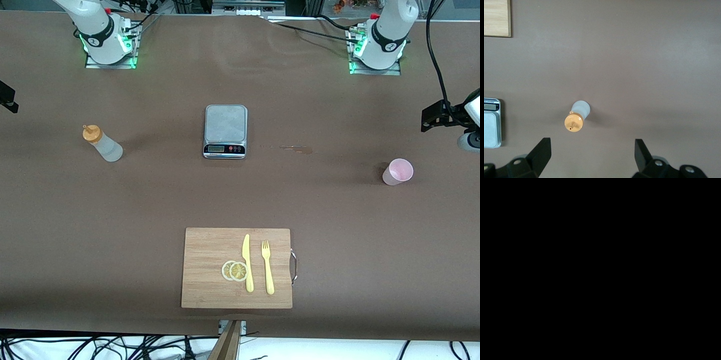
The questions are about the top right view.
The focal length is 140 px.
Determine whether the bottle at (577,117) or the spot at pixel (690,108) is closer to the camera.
The bottle at (577,117)

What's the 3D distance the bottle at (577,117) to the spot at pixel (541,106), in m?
0.236m

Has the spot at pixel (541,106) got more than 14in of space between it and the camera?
Yep

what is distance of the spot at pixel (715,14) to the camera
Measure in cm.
50.5cm

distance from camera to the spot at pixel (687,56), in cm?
52.8cm

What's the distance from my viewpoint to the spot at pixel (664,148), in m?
0.579m

